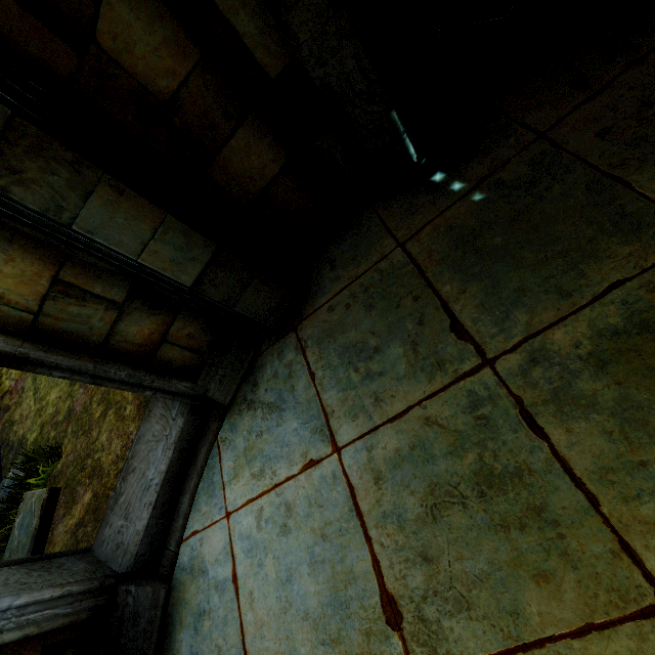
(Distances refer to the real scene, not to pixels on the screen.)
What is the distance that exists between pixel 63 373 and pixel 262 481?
1577mm

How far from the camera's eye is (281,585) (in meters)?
2.11

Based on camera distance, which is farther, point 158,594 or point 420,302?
point 158,594

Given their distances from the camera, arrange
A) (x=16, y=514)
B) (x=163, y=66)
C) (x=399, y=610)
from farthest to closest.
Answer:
(x=16, y=514), (x=163, y=66), (x=399, y=610)

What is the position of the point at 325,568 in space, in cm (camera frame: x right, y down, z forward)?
(-1, 146, 199)

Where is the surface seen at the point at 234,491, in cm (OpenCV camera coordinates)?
(-74, 131, 261)

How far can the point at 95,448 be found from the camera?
4.50 meters

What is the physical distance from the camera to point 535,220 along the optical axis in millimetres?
2002

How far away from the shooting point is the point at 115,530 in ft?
9.48

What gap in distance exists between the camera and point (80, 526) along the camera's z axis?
3951 mm

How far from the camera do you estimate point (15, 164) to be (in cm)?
149

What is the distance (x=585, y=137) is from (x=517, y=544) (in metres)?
2.33

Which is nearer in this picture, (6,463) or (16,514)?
(16,514)

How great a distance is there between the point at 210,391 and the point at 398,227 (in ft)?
7.03

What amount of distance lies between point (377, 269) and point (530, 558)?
1.93m

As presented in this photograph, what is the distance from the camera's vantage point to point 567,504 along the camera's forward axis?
1.48 meters

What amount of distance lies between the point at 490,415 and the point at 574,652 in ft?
3.13

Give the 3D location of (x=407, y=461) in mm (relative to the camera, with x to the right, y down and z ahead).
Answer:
(475, 790, 1937)

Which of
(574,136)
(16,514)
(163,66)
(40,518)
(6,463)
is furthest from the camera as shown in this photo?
(6,463)

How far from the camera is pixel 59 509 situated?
432 cm

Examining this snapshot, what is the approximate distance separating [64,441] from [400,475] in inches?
218

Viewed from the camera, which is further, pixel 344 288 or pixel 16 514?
pixel 16 514

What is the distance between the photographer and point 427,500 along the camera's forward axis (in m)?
1.80
